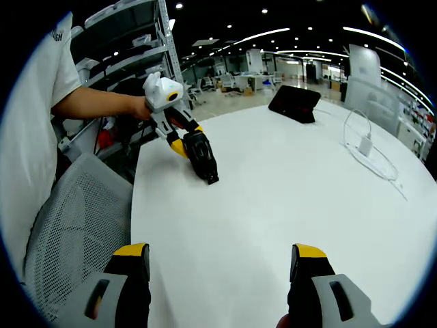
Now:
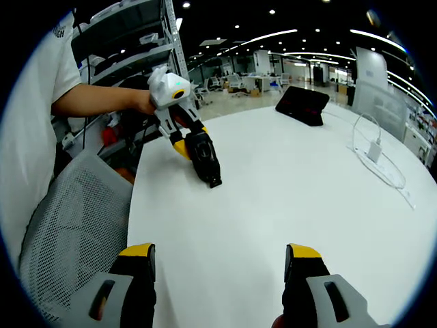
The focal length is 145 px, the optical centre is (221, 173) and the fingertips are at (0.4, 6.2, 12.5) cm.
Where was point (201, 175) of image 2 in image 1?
[199, 173]
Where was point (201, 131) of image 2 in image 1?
[198, 131]
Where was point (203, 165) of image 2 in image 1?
[200, 164]
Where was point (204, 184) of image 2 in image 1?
[202, 182]
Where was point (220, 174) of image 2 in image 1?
[217, 171]
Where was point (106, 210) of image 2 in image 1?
[108, 210]
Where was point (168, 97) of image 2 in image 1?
[163, 100]
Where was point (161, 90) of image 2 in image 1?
[156, 93]
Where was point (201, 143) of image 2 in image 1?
[199, 142]
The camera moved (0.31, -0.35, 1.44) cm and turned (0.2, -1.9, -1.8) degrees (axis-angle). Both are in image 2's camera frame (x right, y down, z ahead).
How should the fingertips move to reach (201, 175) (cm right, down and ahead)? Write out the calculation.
Same point in image 1: (199, 173)
Lens distortion: small
Without the rotation = (199, 173) rotated by (-0.2, 1.9, 1.8) degrees = (204, 173)
Disparity in x = 204 - 201 = 3 px, too small to triangulate
Depth ≈ 28.0 cm
Right of the camera = (x - centre x) · depth / focal length = (201 - 221) · 28.0 / 145 = -3.9 cm
Down from the camera = (y - centre y) · depth / focal length = (175 - 173) · 28.0 / 145 = 0.4 cm
From the fingertips = (right, down, depth) - fingertips = (-3.9, 0.4, 28.0) - (0.4, 6.2, 12.5) = (-4.3, -5.8, 15.5) cm
If I closed now, would that point be between the fingertips? no
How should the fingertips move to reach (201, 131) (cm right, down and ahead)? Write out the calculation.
Same point in image 1: (198, 131)
Lens distortion: small
Without the rotation = (198, 131) rotated by (-0.2, 1.9, 1.8) degrees = (204, 131)
Disparity in x = 204 - 201 = 3 px, too small to triangulate
Depth ≈ 29.2 cm
Right of the camera ≈ -4.1 cm
Down from the camera ≈ -8.7 cm
From the fingertips = (right, down, depth) - fingertips = (-4.1, -8.7, 29.2) - (0.4, 6.2, 12.5) = (-4.5, -14.9, 16.7) cm
If I closed now, would that point be between the fingertips? no
